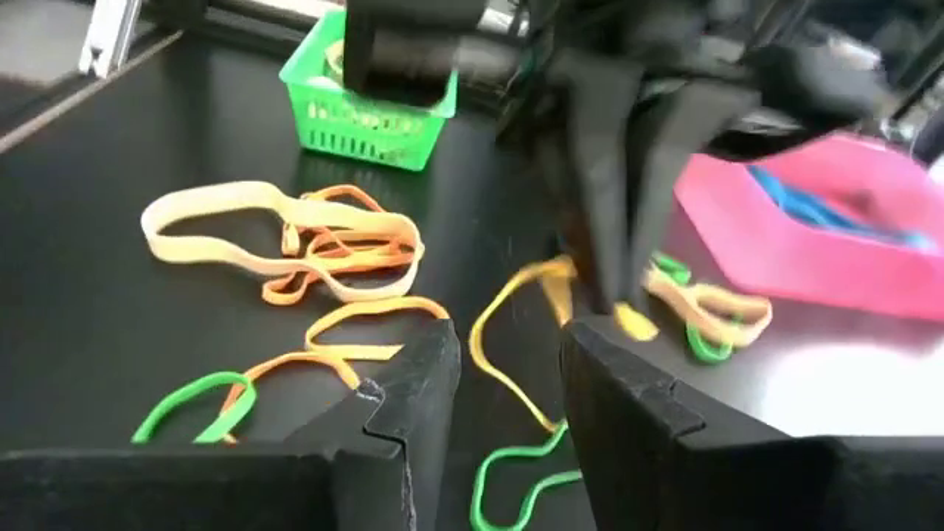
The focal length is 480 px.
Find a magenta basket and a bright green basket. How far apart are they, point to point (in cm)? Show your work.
Magenta basket: at (785, 258), depth ~ 32.7 cm
Bright green basket: at (351, 126), depth ~ 32.6 cm
Difference across the image ~ 31.0 cm
Depth difference = 32.7 - 32.6 = 0.1 cm
Total distance = sqrt(difference across the image**2 + depth difference**2) = sqrt(31.0**2 + 0.1**2) = 31.0 cm
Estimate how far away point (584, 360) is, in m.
0.09
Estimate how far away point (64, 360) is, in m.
0.19
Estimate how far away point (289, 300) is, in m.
0.24
